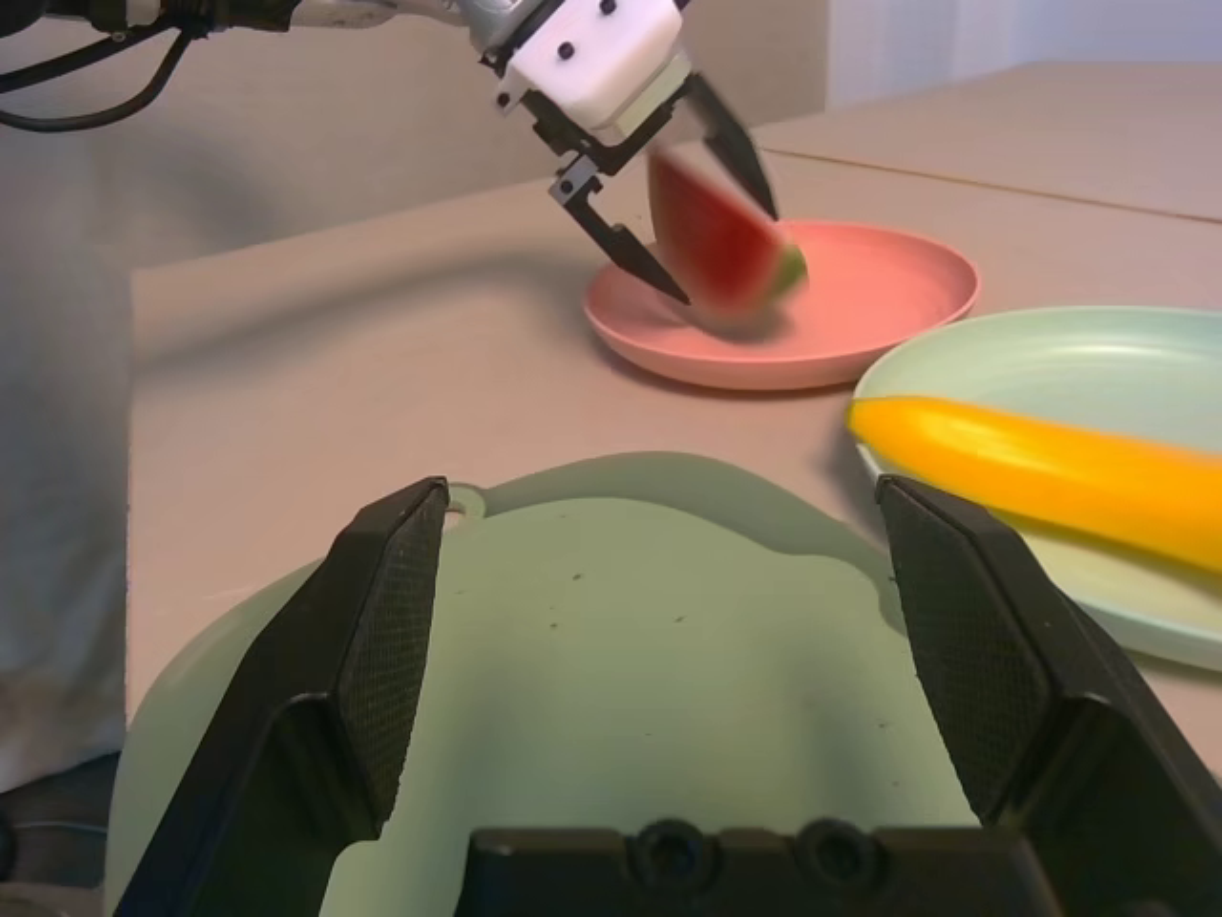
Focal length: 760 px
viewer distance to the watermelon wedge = 34.5 cm
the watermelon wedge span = 8.6 cm
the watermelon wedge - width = 4.8 cm
